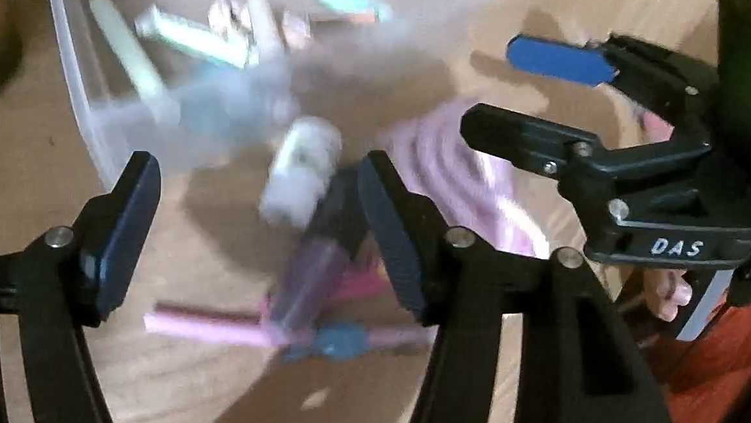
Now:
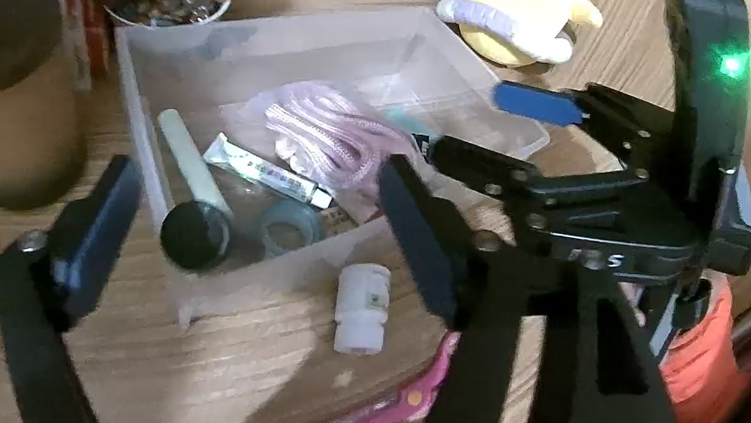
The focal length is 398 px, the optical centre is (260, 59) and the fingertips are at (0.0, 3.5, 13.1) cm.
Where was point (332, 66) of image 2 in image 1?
out of view
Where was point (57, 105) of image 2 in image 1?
out of view
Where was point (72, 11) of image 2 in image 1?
out of view
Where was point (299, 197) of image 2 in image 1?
[235, 62]
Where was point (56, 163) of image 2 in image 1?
out of view
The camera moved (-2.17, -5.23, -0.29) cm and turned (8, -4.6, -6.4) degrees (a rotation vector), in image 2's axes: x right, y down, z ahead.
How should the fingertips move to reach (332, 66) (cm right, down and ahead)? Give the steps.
In image 1: out of view, so can't triangulate
Depth ≈ 32.7 cm
Right of the camera = (x − centre x) × depth ÷ focal length = (332 − 260) × 32.7 ÷ 398 = 5.9 cm
Down from the camera = (y − centre y) × depth ÷ focal length = (66 − 59) × 32.7 ÷ 398 = 0.6 cm
Offset = (right, down, depth) − fingertips = (5.9, 0.6, 32.7) − (0.0, 3.5, 13.1) = (5.9, -2.9, 19.6) cm
Between the fingers? no
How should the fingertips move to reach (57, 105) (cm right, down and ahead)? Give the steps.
In image 1: out of view, so can't triangulate
Depth ≈ 18.7 cm
Right of the camera ≈ -10.6 cm
Down from the camera ≈ 2.4 cm
Offset = (right, down, depth) − fingertips = (-10.6, 2.4, 18.7) − (0.0, 3.5, 13.1) = (-10.6, -1.1, 5.6) cm
Between the fingers? no
